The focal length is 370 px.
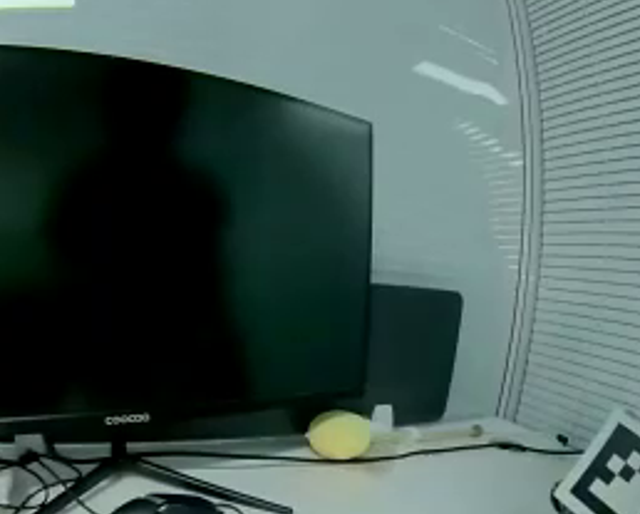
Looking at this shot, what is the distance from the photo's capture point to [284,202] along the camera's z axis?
0.439 metres

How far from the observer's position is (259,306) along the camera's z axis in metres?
0.410

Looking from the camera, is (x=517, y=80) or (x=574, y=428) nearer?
(x=574, y=428)

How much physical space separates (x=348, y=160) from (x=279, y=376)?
0.291 m

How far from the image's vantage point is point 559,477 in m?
0.518

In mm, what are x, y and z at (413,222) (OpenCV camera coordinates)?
(172, -66, 717)

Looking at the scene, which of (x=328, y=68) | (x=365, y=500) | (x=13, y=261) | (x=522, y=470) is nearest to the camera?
(x=13, y=261)

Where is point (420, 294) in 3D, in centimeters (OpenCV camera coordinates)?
(17.4, 6.1, 65.5)

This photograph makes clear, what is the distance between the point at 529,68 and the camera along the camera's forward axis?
885 mm

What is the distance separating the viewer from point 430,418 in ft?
2.218

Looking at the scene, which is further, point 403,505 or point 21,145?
point 403,505

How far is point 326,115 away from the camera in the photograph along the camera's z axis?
490 mm

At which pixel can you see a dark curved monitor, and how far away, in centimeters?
[90, 239], 30.7 centimeters

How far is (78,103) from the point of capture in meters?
0.309

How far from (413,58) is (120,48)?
0.531 m

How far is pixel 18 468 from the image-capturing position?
0.284m

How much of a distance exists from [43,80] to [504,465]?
806 millimetres

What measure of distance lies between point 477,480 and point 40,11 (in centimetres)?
97.9
